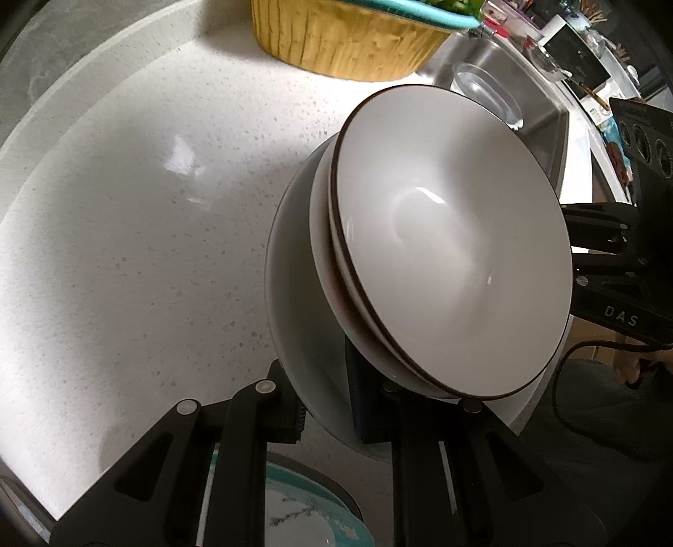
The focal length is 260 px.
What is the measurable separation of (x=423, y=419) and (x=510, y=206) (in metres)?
0.116

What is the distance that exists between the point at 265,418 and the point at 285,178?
6.88 inches

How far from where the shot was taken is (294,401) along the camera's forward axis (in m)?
0.083

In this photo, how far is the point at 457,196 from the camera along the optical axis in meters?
0.125

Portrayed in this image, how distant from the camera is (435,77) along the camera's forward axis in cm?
73.8

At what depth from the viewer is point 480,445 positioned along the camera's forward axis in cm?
5.4

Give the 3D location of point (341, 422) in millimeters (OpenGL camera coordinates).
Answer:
(5, -56, -85)

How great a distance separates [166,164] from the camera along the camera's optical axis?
176mm

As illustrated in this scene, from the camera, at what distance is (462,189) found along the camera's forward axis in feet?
0.403

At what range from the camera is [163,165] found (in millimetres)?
176

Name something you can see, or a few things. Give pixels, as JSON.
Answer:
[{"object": "teal-rimmed dish", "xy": [303, 513]}, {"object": "wide white plate", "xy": [290, 269]}]

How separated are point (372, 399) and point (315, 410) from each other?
0.021 meters

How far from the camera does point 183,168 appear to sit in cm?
18.0

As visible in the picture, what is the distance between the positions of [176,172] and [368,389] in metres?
0.209

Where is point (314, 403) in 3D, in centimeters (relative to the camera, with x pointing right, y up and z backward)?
(-0.5, -4.7, -8.5)
